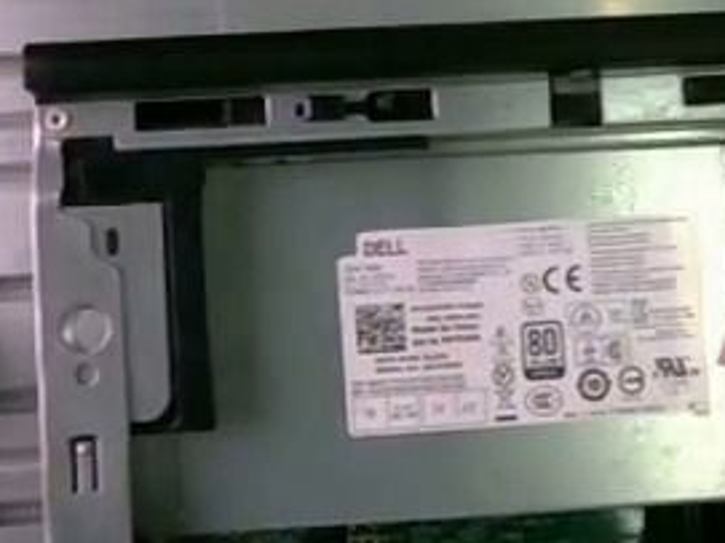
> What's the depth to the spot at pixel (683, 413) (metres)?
Its depth is about 0.23 meters.
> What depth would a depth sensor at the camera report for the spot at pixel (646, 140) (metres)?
0.23 meters from the camera.
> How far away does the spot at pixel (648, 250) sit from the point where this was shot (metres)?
Close to 0.23 meters.
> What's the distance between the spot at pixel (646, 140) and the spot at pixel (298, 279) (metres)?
I get 0.08 meters.
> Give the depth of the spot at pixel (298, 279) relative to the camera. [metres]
Looks like 0.22 meters.
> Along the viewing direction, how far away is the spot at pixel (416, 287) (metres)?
Maybe 0.23 meters.
